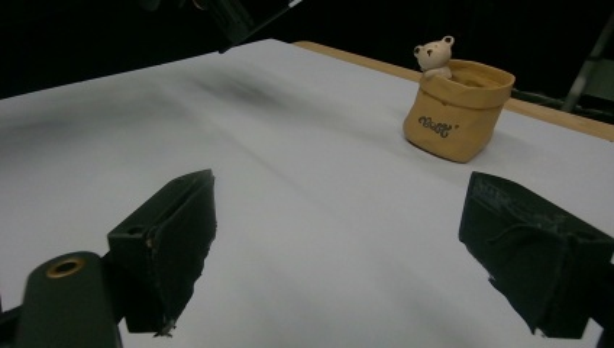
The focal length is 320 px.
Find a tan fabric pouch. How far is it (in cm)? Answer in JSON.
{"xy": [455, 109], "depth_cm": 27.8}
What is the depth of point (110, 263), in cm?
6.5
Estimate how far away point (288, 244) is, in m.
0.23
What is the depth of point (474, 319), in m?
0.18
